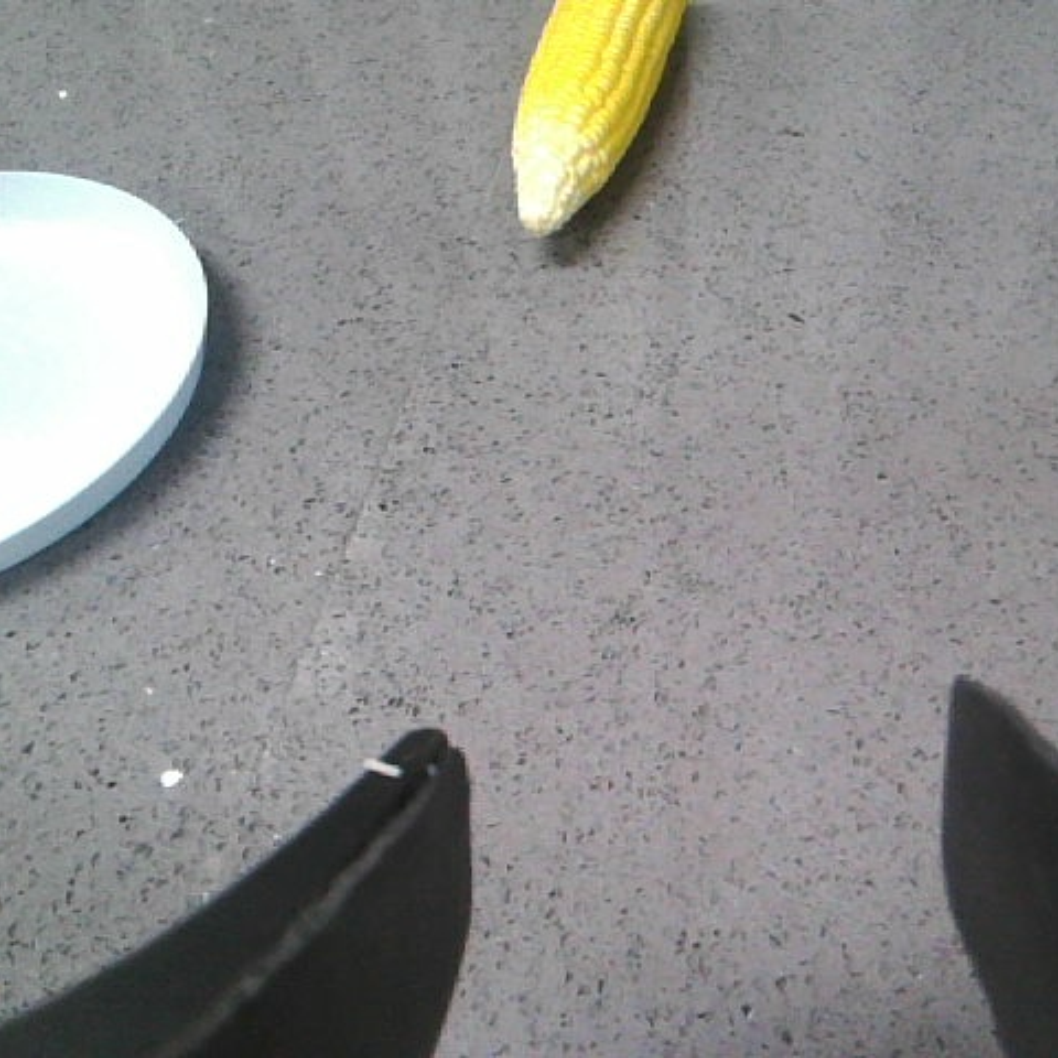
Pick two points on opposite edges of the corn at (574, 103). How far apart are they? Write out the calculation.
Physical size ~ 4.4 cm
Endpoints: (523, 84), (638, 127)
Size in the image = sqrt((638 - 523)**2 + (127 - 84)**2) = 123 px
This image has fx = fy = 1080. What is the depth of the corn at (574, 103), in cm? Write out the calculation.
Distance = focal length * physical size / size in the image = 1080 * 4.4 / 123 = 38.6 cm
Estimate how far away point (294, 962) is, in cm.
7.3
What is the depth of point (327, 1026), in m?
0.077
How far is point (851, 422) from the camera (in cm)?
34.4
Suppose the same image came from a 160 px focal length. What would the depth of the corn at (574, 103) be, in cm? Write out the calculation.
Distance = focal length * physical size / size in the image = 160 * 4.4 / 123 = 5.7 cm
